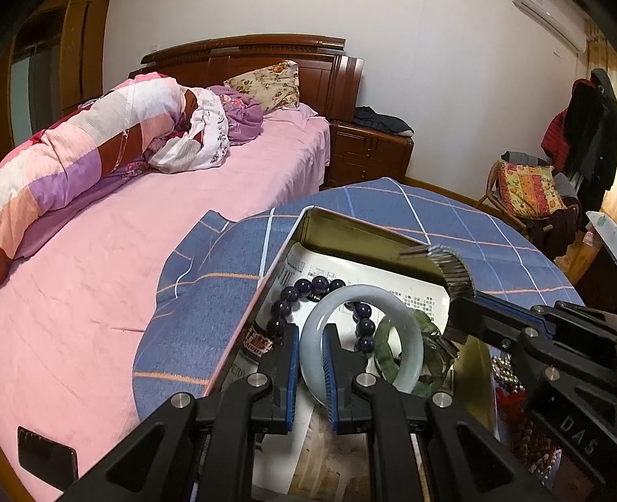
What's the camera's distance to the blue checked cloth near (208, 295)?
[1] 10 centimetres
[2] 18 centimetres
2

In terms of depth, which comes first from the camera: the pink sheet near (102, 271) or the open metal tin near (346, 224)?
[1] the pink sheet
[2] the open metal tin
2

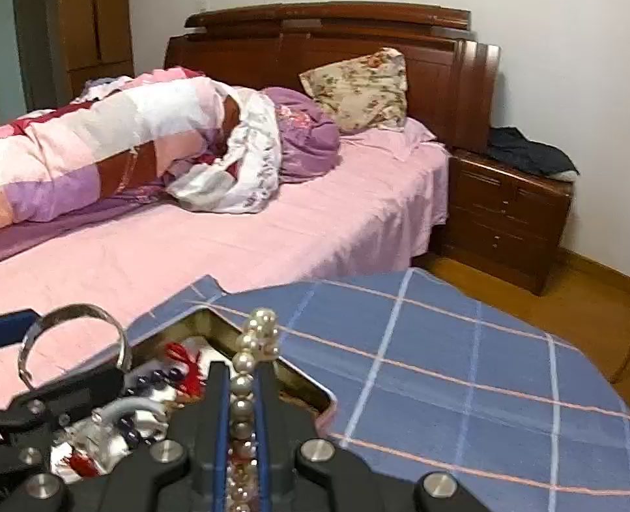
What's the camera's distance to the tin near (307, 388)?
[1] 9 centimetres
[2] 28 centimetres
[3] 16 centimetres
2

In terms of depth, which comes first from the camera: the spot at (165, 497) or the spot at (442, 68)?
[1] the spot at (165, 497)
[2] the spot at (442, 68)
1

